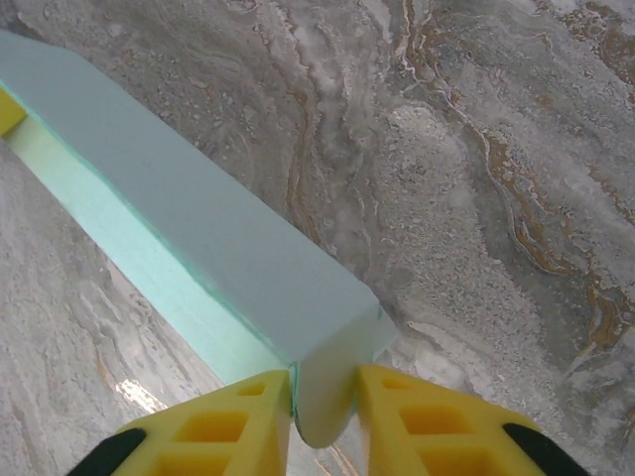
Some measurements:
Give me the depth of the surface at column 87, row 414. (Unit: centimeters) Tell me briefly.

The surface at column 87, row 414 has a depth from the camera of 21.9 cm.

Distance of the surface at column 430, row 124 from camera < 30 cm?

yep

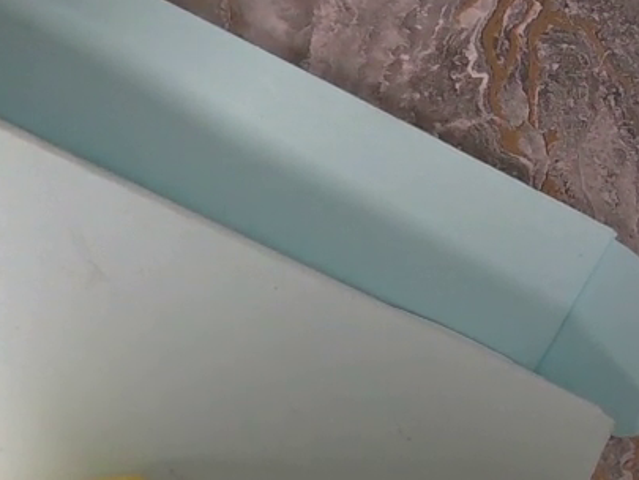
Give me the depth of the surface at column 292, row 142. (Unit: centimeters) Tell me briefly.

The surface at column 292, row 142 has a depth from the camera of 13.9 cm.

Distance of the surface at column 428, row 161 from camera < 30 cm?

yep

